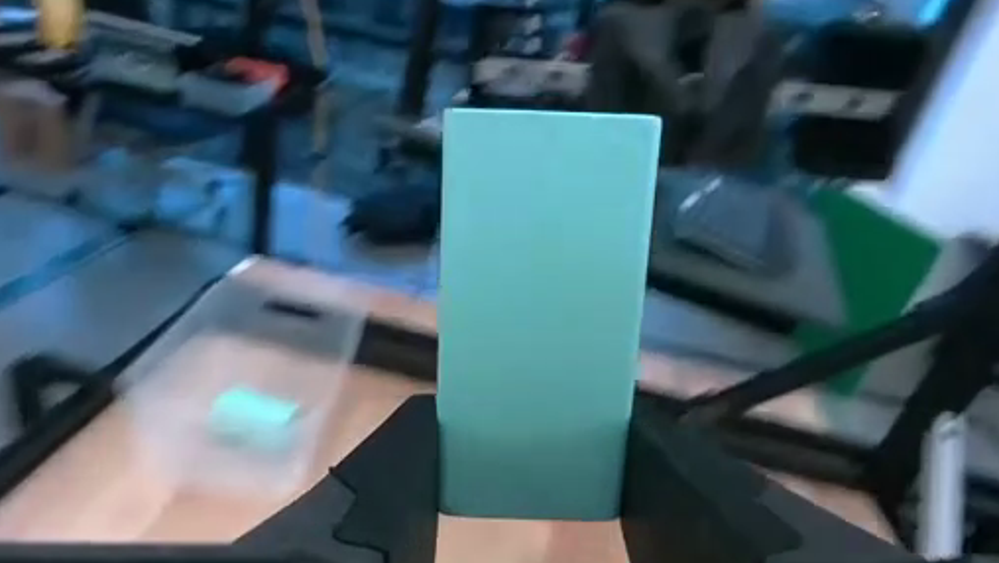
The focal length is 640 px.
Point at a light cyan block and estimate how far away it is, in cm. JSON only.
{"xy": [547, 290], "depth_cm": 9.5}
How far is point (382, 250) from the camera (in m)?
3.003
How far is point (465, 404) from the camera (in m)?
0.098
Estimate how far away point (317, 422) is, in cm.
55.5
